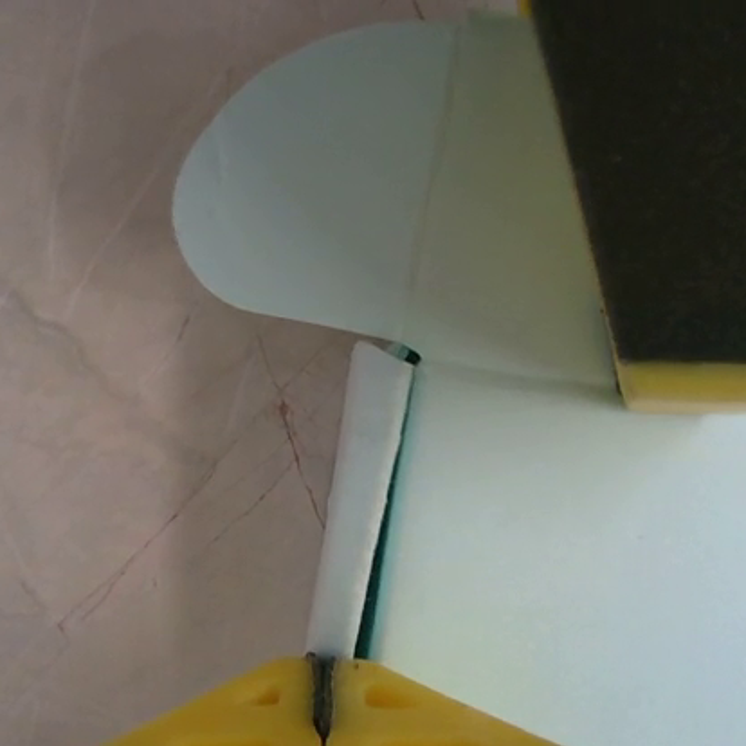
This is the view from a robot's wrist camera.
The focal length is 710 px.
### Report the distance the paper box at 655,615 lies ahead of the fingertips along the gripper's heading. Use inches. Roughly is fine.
~1 in

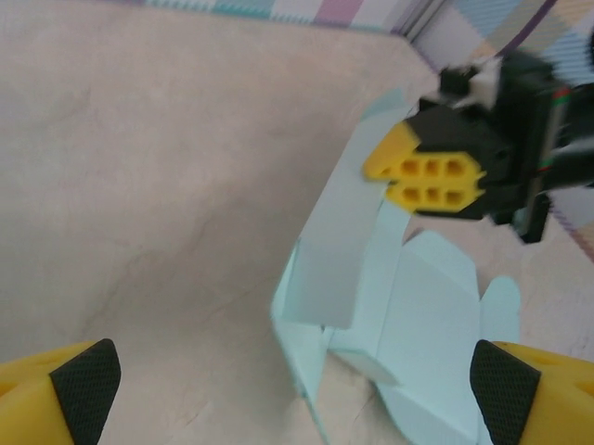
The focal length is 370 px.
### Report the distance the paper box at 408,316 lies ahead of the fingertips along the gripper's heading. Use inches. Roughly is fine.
~7 in

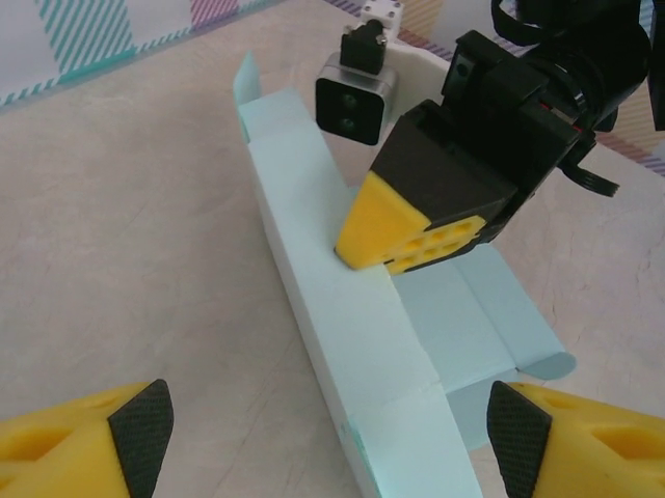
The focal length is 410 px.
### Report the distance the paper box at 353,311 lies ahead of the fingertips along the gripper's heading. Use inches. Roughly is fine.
~3 in

